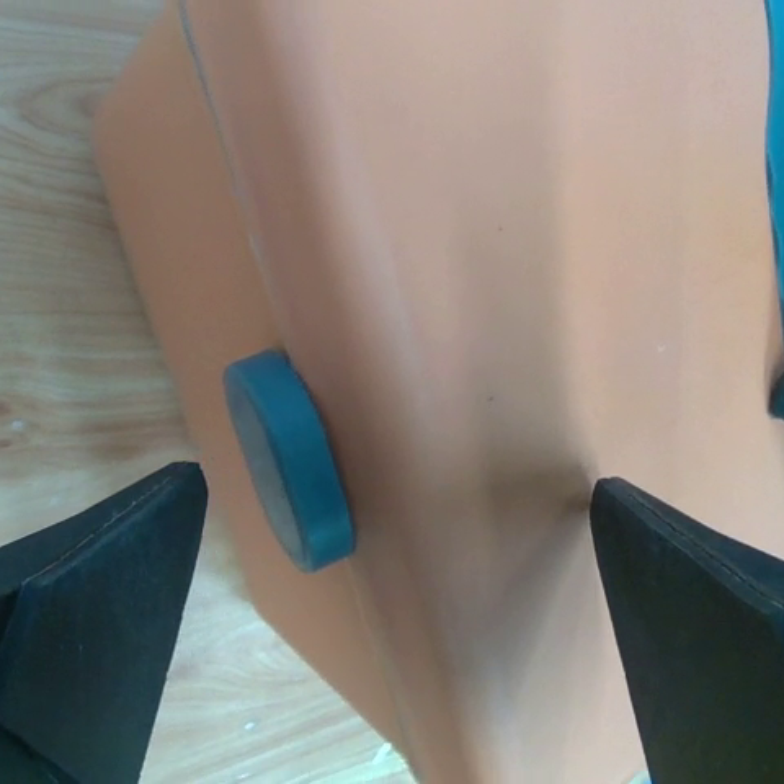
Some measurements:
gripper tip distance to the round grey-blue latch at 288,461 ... 26 mm
